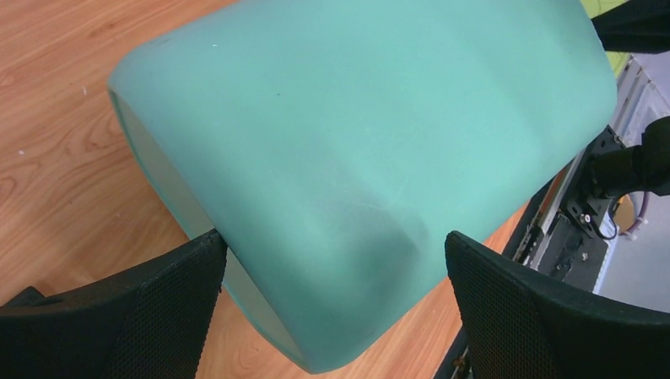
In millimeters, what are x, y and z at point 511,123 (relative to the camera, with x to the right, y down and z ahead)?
(96, -36, 198)

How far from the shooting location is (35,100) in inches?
10.74

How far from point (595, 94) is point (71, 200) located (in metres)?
0.37

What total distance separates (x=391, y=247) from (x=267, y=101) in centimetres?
8.1

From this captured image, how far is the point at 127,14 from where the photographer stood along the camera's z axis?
0.31 metres

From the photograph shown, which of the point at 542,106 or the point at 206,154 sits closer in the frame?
the point at 206,154

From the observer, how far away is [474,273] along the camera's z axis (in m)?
0.12

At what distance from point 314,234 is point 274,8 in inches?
4.01

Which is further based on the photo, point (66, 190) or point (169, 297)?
point (66, 190)

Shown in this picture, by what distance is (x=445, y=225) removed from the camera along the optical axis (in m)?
0.17

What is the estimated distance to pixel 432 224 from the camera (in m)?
0.17

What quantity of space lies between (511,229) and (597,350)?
17.00 inches

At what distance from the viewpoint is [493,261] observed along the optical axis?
107 millimetres

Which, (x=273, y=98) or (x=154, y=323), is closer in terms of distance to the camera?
(x=154, y=323)

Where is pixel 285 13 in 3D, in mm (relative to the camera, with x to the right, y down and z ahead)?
(-22, -78, 162)

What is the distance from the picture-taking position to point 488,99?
192mm

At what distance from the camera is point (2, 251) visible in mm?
248

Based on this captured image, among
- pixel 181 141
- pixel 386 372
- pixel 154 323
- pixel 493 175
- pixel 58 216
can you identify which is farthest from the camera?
pixel 386 372

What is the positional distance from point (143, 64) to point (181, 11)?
0.768 ft

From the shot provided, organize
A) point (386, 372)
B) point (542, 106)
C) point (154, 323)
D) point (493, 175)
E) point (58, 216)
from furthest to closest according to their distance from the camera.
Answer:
point (386, 372) > point (58, 216) > point (542, 106) > point (493, 175) > point (154, 323)

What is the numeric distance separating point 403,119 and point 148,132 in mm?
109

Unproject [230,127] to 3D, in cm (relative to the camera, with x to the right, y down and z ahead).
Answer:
(-4.0, -2.4, 14.1)

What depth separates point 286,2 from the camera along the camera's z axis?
6.49 inches
